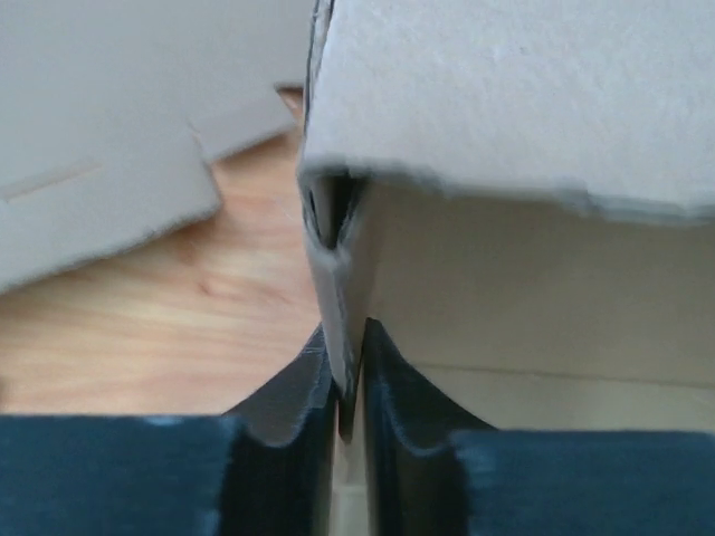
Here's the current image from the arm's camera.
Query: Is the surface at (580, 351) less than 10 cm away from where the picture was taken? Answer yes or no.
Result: No
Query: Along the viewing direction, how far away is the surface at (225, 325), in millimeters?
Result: 252
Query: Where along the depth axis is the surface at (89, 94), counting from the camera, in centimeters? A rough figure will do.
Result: 32
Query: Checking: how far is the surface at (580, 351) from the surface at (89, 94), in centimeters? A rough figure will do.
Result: 33
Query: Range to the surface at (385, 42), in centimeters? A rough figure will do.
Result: 7
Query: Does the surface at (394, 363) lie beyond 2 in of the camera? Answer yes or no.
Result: Yes
